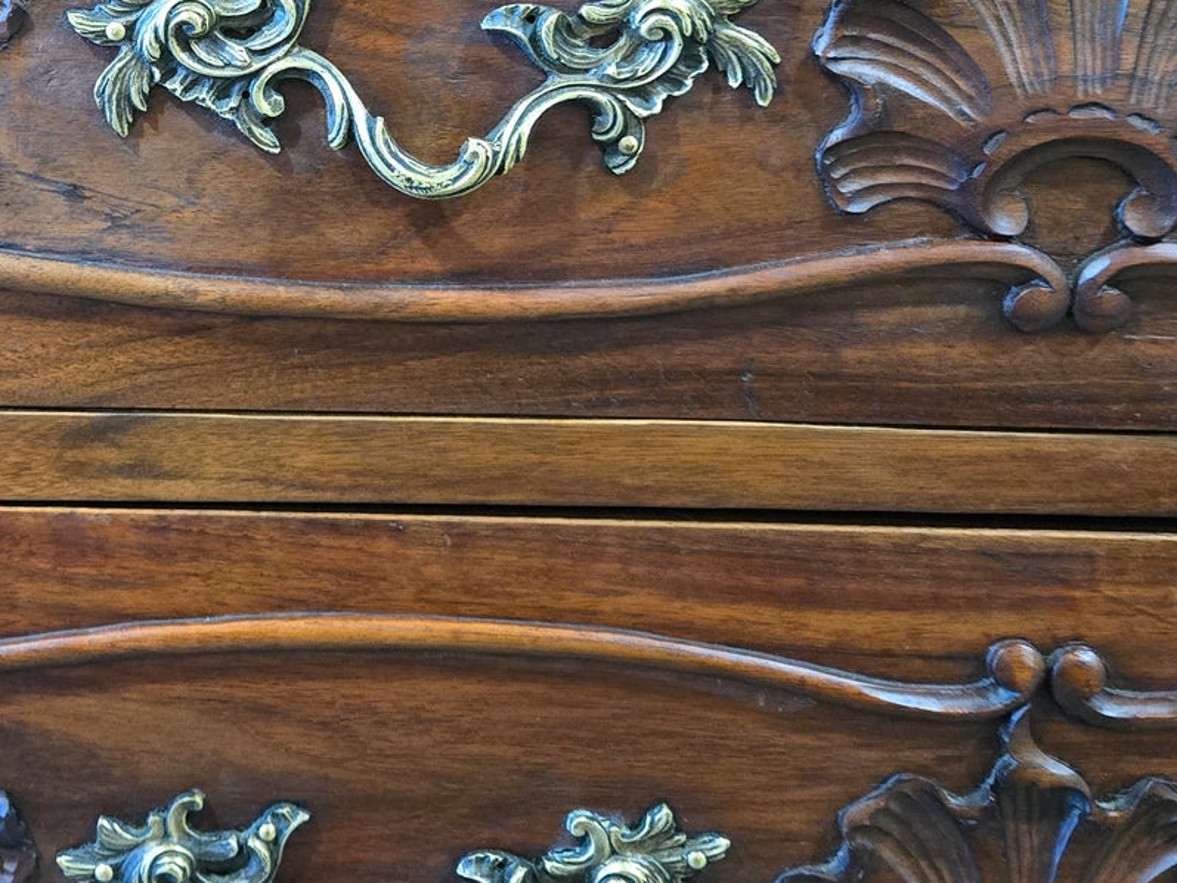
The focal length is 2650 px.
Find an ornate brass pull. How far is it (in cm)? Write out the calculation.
Pixel: (564, 46)
Opposite edges: (86, 40), (776, 56)
Apparent size = √((776 − 86)² + (56 − 40)²) = 690 px
Actual size ≈ 16.4 cm
Depth = focal length × actual size / apparent size = 2650 × 16.4 / 690 = 63.0 cm
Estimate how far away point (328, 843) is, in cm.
66.6
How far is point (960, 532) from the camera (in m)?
0.644
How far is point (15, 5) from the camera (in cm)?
64.2
